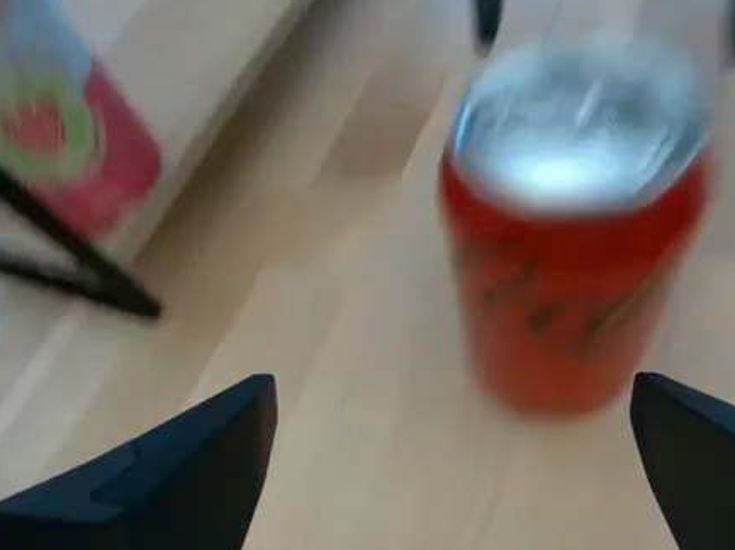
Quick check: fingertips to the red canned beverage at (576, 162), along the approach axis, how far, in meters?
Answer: approximately 0.037 meters
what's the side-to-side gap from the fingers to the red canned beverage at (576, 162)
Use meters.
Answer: right 0.033 meters
